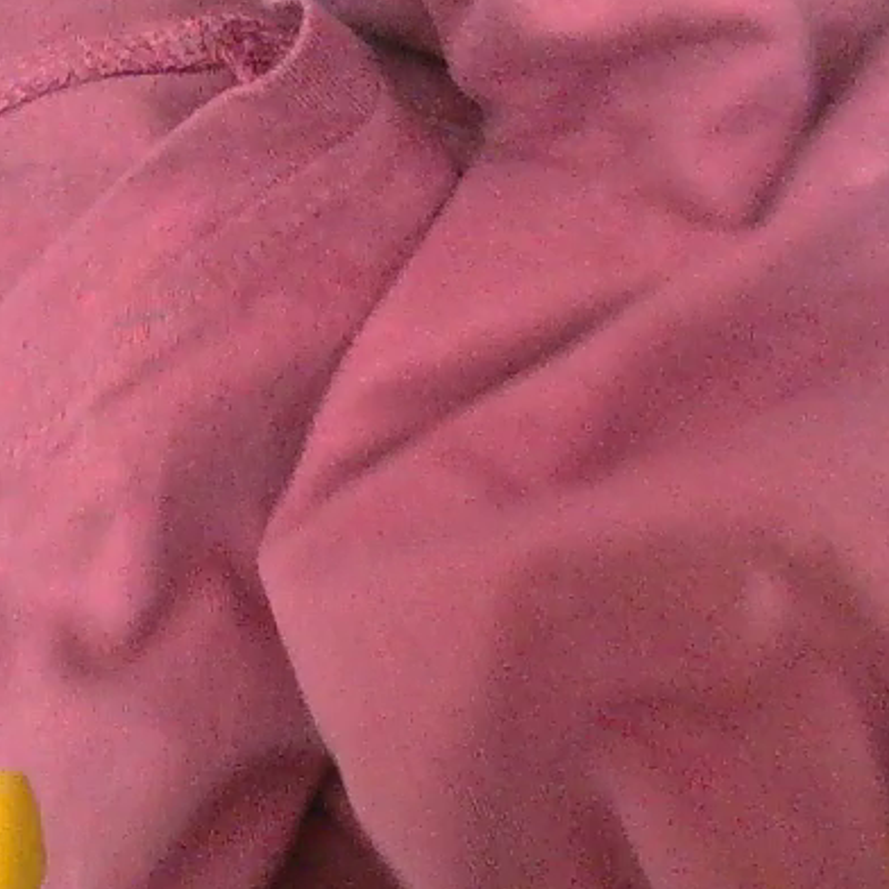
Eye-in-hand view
Shift needed to aim at the cloth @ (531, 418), excluding any forward motion? Measure in centimetres.

0.8 right; 3.1 up

Still short of the cloth after the jaws advance 1.4 centimetres straight ahead?

yes

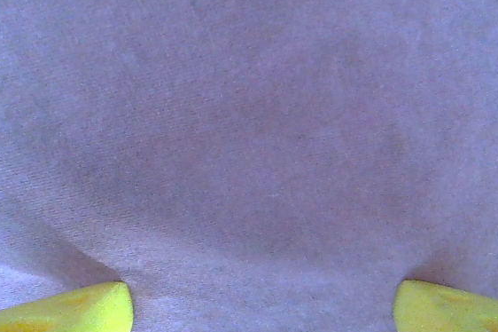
Shift needed to aim at the cloth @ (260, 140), excluding any forward motion? Measure in centimetres.

0.1 left; 4.5 up

